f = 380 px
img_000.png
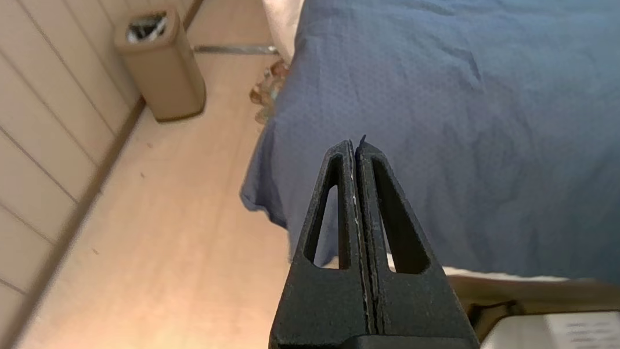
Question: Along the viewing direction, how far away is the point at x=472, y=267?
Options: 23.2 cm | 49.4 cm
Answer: 49.4 cm

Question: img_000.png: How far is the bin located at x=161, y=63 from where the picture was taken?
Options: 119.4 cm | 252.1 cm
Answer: 119.4 cm

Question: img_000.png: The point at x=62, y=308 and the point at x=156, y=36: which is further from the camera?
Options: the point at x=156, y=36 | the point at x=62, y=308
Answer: the point at x=156, y=36

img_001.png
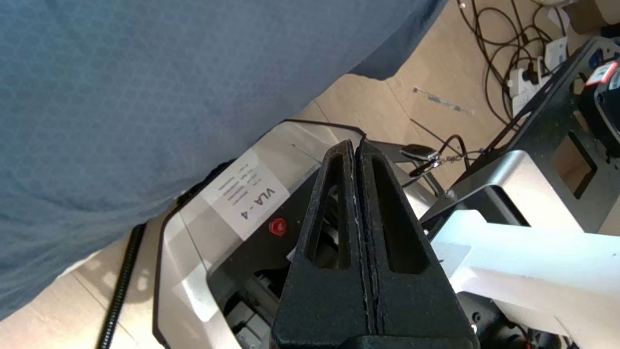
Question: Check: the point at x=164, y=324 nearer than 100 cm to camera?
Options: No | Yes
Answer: Yes

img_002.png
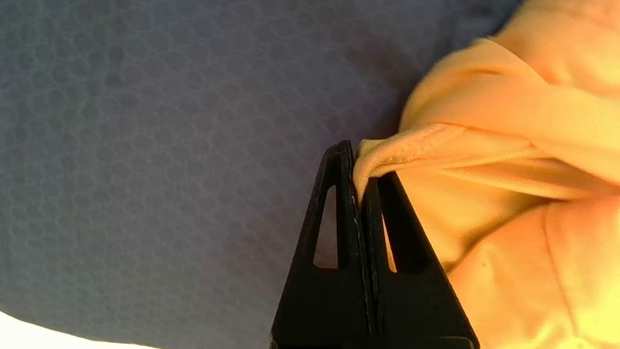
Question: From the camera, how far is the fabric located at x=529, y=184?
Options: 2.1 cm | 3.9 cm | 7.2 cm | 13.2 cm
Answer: 13.2 cm

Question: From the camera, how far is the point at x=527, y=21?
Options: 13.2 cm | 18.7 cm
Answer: 13.2 cm

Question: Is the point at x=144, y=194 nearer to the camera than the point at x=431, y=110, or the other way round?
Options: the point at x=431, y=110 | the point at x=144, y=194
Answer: the point at x=431, y=110

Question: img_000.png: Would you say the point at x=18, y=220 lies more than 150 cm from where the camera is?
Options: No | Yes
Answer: No

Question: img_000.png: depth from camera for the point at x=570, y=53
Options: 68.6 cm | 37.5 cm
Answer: 37.5 cm

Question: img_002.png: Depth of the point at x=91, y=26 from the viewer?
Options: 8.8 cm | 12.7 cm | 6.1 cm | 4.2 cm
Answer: 12.7 cm

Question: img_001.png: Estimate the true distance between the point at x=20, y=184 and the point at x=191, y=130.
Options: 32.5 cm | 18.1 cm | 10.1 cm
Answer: 10.1 cm

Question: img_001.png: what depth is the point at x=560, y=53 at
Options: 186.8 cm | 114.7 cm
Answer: 114.7 cm

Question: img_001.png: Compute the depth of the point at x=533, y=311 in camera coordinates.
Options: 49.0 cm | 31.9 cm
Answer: 31.9 cm

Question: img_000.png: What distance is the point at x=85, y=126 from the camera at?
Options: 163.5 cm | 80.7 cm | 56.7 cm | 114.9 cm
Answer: 114.9 cm

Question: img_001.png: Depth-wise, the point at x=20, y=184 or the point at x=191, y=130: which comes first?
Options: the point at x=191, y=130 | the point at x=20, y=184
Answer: the point at x=20, y=184

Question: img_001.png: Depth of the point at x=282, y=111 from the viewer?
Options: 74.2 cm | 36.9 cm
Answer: 36.9 cm

